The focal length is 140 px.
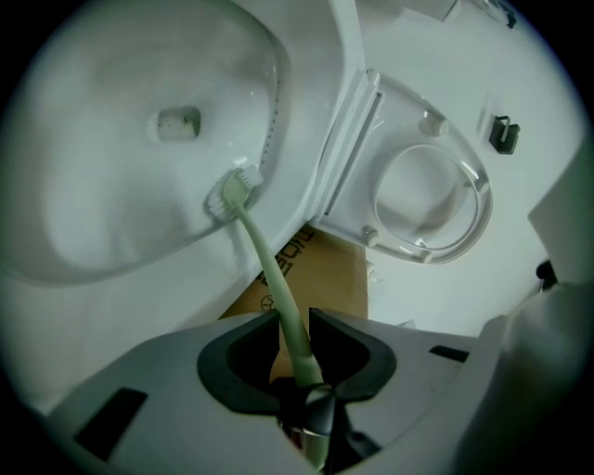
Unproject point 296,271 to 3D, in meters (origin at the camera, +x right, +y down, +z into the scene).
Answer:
(-0.003, 0.066, 0.292)

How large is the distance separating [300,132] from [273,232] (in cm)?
18.9

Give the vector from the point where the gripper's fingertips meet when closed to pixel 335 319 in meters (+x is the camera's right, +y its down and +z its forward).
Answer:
(0.017, -0.002, -0.027)

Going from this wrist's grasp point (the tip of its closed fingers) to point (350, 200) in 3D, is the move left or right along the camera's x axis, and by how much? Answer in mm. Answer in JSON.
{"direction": "right", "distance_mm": 125}

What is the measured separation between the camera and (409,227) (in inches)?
15.01

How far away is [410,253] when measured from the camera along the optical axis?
14.44 inches

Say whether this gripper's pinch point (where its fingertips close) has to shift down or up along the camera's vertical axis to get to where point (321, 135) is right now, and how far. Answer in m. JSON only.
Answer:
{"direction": "up", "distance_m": 0.237}

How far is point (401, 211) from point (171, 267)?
518 millimetres

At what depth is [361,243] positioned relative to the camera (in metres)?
0.380

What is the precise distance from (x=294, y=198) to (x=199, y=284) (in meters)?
0.210

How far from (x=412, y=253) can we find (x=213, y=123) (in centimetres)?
61.6

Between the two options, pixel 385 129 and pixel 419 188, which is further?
pixel 419 188

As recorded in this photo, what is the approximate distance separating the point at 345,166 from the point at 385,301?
0.822m

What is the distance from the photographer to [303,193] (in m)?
0.263

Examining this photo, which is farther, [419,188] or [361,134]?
[419,188]

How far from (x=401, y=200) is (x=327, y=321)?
0.414 m

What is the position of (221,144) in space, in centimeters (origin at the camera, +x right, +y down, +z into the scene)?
(-15.4, -19.5, 23.0)

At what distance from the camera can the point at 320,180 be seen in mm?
263

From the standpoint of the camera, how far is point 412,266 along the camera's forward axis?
0.592m

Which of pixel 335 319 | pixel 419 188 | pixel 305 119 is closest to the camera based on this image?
pixel 335 319

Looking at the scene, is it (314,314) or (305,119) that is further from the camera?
(305,119)

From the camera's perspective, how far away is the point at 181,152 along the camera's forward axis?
203 mm

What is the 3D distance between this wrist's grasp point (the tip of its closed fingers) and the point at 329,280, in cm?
21.3

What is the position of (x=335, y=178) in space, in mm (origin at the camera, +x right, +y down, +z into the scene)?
(84, -138, 291)

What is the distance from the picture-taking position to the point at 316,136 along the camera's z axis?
21.4 centimetres

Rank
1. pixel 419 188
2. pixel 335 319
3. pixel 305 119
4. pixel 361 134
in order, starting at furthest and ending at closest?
1. pixel 419 188
2. pixel 361 134
3. pixel 305 119
4. pixel 335 319

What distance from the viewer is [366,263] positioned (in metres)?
0.422
